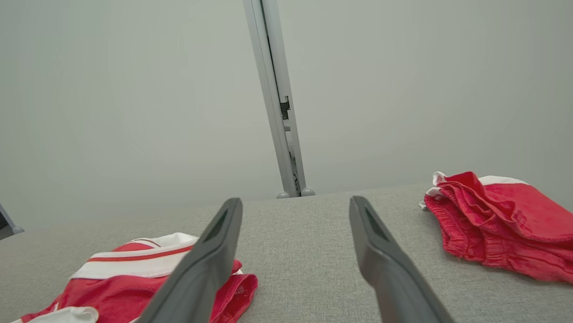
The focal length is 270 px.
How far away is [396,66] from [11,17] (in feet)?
3.110

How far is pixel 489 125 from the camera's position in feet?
2.057

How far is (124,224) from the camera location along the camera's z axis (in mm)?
469

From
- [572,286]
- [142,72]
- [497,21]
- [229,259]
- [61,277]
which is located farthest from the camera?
[142,72]

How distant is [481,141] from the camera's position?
64.4cm

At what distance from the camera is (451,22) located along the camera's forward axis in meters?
0.559

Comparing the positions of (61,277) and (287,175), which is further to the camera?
(287,175)

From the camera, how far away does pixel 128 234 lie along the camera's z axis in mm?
428

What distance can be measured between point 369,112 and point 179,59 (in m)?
0.477

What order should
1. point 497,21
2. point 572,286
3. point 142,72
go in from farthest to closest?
1. point 142,72
2. point 497,21
3. point 572,286

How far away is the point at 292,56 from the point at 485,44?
16.98 inches

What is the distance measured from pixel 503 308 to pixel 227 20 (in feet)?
2.190

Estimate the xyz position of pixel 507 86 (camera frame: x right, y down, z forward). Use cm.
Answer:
(51.1, -17.3, 59.0)

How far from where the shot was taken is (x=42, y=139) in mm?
741

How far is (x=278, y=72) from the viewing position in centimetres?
64.0

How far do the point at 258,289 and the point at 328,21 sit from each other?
558 millimetres

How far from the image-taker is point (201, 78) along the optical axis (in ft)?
2.142

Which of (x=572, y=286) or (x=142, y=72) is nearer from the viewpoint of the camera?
(x=572, y=286)

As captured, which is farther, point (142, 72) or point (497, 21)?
point (142, 72)

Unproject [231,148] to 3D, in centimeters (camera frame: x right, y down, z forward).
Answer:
(-14.6, -3.5, 71.0)

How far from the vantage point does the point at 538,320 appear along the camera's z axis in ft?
0.623

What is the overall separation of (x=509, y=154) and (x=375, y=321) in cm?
66.9

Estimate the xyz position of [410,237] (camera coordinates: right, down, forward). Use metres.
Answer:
(0.140, 0.087, 0.300)
